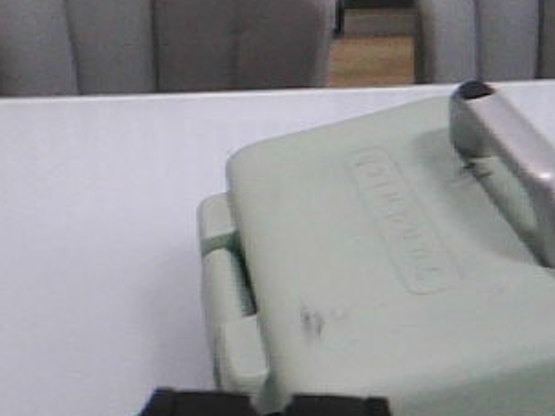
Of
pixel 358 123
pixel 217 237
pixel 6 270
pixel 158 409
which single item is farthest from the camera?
pixel 6 270

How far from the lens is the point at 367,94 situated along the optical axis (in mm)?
937

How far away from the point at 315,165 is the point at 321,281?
110 mm

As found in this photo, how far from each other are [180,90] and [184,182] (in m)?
0.669

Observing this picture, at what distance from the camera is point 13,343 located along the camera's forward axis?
556 mm

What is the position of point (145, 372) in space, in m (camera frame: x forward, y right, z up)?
(0.531, -0.079, -0.098)

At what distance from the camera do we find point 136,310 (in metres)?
0.588

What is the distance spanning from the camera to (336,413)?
109mm

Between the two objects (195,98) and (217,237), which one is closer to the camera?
(217,237)

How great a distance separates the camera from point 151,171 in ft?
2.530

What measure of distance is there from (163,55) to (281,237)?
97.6 cm

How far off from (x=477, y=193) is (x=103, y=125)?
48.2 cm

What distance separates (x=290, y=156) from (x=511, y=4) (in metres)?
0.987

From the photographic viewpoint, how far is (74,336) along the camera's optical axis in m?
0.563

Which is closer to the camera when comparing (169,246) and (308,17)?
(169,246)

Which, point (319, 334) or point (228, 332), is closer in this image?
point (319, 334)

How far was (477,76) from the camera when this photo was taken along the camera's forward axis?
140.4cm

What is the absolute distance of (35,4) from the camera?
1271mm

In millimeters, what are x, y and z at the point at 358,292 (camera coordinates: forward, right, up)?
(413, 37, -39)

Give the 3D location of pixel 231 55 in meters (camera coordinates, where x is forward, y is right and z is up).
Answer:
(1.364, -0.069, 0.228)

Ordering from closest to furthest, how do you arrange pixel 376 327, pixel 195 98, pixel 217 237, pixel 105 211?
1. pixel 376 327
2. pixel 217 237
3. pixel 105 211
4. pixel 195 98

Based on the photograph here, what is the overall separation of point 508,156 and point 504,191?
0.136 feet

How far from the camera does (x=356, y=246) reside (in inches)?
17.44
